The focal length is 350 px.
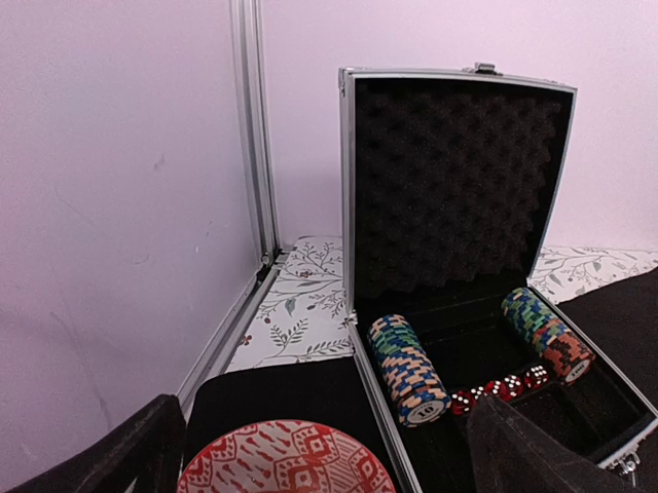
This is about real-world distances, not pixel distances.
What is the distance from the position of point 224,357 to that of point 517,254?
1.019 feet

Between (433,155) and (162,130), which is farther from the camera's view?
(162,130)

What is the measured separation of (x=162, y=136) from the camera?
28.8 cm

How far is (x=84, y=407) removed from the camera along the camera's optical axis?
7.73 inches

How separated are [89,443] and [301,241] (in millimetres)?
389

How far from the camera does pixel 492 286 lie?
0.321 metres

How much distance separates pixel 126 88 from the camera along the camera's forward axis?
0.232 m

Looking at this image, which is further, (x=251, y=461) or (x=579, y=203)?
(x=579, y=203)

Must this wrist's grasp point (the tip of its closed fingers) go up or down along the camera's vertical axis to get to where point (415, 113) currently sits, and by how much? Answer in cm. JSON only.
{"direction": "up", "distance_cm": 14.1}

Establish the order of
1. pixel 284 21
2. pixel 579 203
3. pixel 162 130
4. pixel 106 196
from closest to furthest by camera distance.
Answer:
pixel 106 196 → pixel 162 130 → pixel 284 21 → pixel 579 203

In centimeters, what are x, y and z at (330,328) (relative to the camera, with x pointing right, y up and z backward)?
(0.5, -8.7, -34.7)

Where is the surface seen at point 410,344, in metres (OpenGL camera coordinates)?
(0.065, -0.079, -0.257)

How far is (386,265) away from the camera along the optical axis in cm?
29.7

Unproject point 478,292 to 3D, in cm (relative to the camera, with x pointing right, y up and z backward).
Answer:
(14.8, -4.9, -31.7)

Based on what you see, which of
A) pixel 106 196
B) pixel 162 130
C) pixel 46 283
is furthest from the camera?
pixel 162 130

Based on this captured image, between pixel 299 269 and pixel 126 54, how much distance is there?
0.319m

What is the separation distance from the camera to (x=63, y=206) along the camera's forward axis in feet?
0.617

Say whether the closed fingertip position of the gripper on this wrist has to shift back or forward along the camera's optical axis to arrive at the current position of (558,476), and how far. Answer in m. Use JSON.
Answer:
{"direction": "back", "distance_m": 0.044}

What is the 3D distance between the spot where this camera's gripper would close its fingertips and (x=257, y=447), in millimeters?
123

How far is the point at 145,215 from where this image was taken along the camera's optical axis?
276 mm

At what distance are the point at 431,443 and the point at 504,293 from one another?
0.172m

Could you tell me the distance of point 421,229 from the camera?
0.286 meters

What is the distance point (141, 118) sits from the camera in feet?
0.839

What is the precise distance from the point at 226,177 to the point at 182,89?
135mm

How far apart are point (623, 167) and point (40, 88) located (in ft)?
2.193

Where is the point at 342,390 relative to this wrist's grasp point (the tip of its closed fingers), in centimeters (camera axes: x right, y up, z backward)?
(1.3, -7.0, -17.6)

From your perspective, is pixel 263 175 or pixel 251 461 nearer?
pixel 251 461
